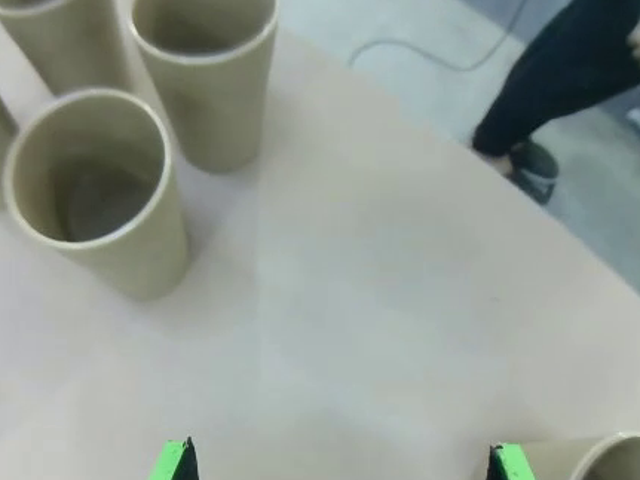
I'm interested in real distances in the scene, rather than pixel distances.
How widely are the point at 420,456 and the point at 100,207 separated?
0.32m

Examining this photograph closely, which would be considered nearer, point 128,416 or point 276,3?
point 276,3

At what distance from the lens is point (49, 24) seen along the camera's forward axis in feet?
0.94

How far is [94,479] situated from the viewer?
34.5 cm

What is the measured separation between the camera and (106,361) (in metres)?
0.37

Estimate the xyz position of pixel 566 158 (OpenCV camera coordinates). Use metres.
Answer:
(0.776, -0.273, 1.561)

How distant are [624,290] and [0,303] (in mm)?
543

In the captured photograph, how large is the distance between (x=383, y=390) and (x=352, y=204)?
0.489ft

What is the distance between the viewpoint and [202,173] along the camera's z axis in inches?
16.76

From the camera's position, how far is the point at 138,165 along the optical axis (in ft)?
1.17

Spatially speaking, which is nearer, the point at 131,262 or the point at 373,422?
the point at 131,262

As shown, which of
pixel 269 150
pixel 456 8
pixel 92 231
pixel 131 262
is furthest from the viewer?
pixel 456 8

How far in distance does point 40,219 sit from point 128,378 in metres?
0.15

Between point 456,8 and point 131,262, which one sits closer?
point 131,262

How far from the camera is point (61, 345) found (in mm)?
371

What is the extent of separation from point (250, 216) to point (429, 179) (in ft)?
0.51

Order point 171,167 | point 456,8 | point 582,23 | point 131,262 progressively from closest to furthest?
point 171,167 → point 131,262 → point 582,23 → point 456,8

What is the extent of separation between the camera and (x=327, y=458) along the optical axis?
370 millimetres

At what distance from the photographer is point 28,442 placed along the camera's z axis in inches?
13.62

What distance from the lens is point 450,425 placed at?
387mm

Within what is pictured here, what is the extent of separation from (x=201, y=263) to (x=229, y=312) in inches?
1.74

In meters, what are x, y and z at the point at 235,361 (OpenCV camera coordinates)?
(-0.063, 0.089, 0.384)

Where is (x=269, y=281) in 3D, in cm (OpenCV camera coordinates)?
(-3.8, 3.1, 40.5)
